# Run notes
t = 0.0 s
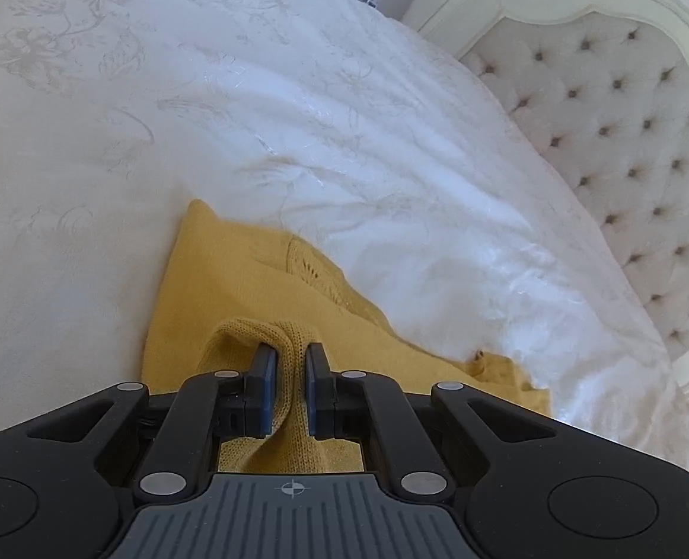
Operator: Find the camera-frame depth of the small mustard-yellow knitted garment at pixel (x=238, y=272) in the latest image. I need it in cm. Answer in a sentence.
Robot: It's about 24.5 centimeters away.
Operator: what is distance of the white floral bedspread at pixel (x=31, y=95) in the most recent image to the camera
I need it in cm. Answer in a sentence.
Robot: I'd say 20.5 centimeters.
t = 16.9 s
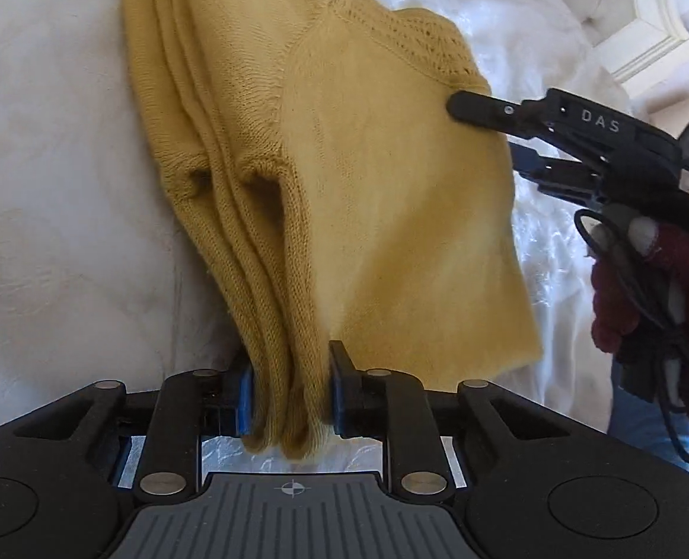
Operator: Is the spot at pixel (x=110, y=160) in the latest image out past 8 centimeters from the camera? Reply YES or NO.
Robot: YES
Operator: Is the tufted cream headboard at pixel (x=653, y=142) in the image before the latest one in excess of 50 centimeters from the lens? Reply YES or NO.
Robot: YES
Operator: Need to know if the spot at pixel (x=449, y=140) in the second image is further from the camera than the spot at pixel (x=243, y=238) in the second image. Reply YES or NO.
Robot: YES
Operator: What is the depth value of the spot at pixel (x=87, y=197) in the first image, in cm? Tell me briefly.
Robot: Roughly 20.7 centimeters.
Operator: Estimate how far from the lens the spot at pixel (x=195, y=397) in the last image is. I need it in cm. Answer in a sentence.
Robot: It's 8.6 centimeters away.
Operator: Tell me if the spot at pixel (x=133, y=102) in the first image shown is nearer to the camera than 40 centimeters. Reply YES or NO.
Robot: YES
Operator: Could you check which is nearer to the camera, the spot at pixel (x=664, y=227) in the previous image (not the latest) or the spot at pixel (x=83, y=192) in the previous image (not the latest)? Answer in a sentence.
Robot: The closer one is the spot at pixel (x=83, y=192) in the previous image (not the latest).
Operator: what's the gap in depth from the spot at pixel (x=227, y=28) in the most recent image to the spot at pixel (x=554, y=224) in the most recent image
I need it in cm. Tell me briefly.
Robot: Just about 24.3 centimeters.
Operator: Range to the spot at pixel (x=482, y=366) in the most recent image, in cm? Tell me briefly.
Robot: Maybe 18.3 centimeters.
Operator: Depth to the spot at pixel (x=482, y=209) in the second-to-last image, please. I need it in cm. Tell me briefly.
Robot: Somewhere near 61.3 centimeters.
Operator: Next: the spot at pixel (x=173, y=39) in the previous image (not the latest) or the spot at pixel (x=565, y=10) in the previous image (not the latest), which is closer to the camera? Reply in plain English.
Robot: the spot at pixel (x=173, y=39) in the previous image (not the latest)
